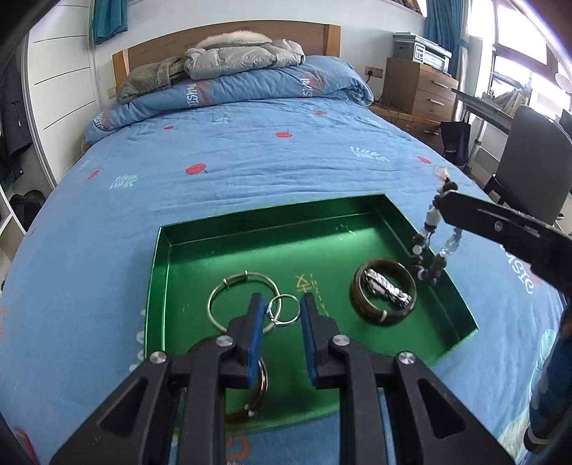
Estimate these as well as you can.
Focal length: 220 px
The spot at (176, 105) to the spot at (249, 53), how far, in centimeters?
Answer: 41.4 centimeters
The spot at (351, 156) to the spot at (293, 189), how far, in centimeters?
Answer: 19.8 centimeters
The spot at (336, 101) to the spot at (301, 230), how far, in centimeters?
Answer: 98.2 centimeters
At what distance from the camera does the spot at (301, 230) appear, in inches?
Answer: 10.6 inches
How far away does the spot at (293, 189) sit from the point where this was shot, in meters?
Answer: 0.344 meters
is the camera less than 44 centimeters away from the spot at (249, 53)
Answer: nope
